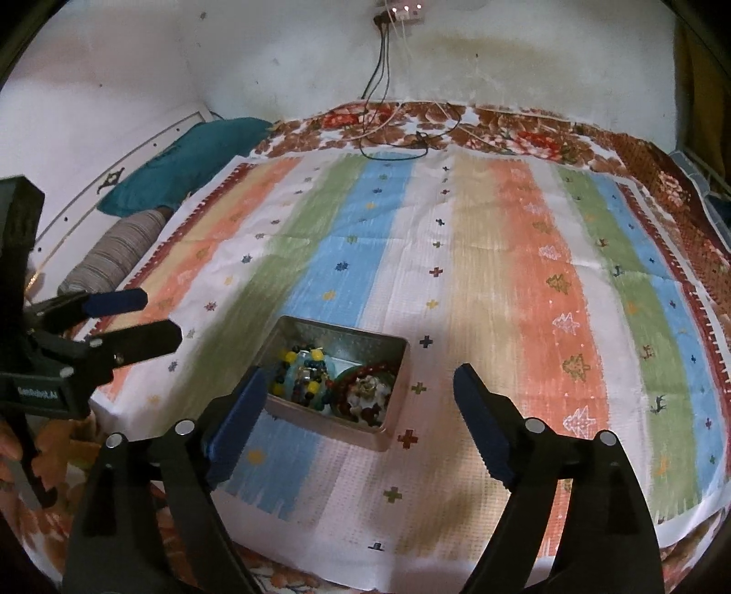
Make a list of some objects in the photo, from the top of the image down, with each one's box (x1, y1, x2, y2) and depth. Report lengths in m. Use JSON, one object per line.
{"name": "teal pillow", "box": [97, 118, 271, 217], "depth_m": 0.727}
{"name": "rectangular metal tray", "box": [254, 316, 410, 451], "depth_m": 0.289}

